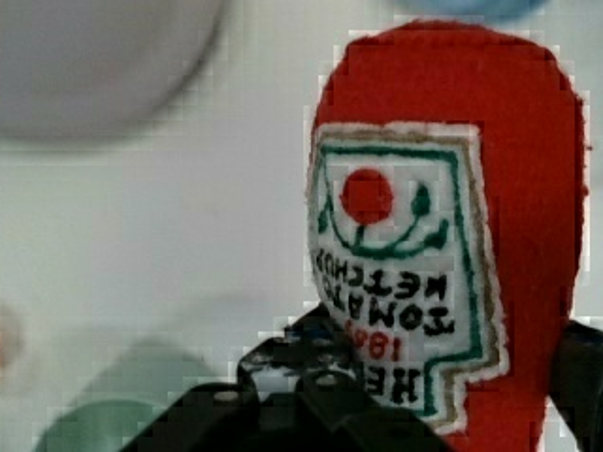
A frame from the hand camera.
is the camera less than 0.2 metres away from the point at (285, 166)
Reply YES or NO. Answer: NO
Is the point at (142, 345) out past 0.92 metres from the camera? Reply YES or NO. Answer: NO
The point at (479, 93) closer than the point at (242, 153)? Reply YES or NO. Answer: YES
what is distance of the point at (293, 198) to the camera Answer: Roughly 0.38 metres.
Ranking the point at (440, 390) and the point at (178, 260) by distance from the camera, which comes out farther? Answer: The more distant is the point at (178, 260).
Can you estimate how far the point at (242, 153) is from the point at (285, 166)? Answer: The distance is about 0.03 metres.
